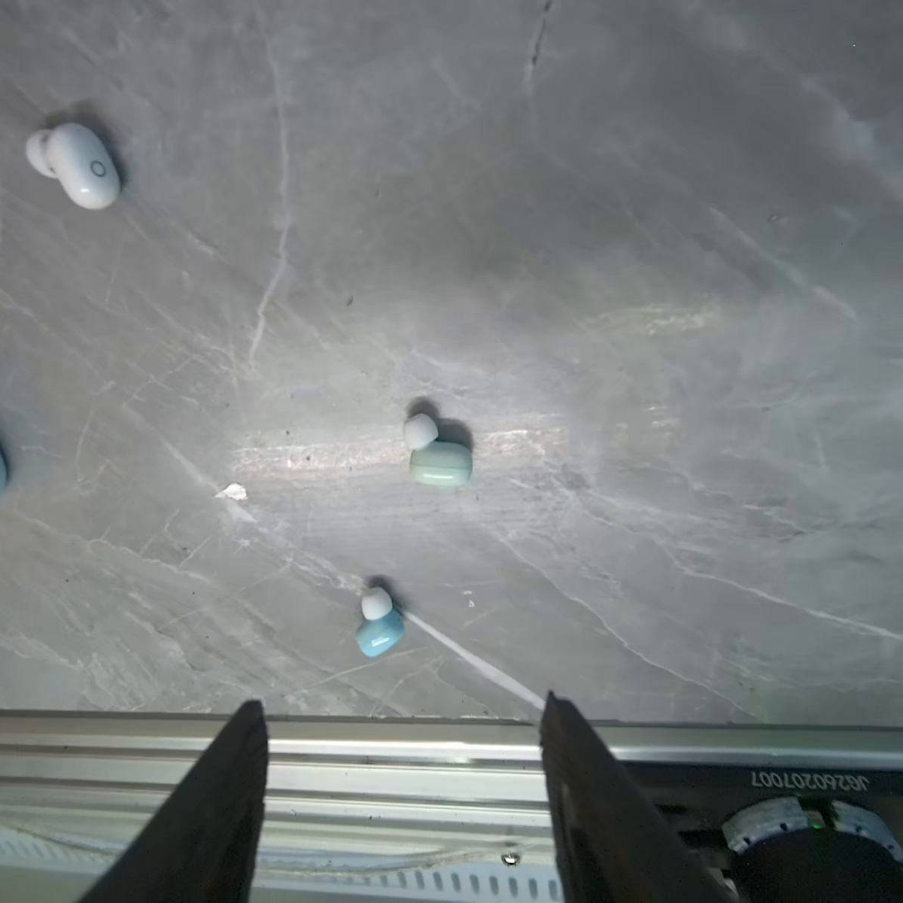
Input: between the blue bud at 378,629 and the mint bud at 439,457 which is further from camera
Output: the blue bud
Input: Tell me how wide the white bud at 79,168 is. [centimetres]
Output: 1.7 centimetres
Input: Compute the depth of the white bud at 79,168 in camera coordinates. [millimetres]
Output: 146 millimetres
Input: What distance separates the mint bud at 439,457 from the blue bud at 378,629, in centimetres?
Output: 7.9 centimetres
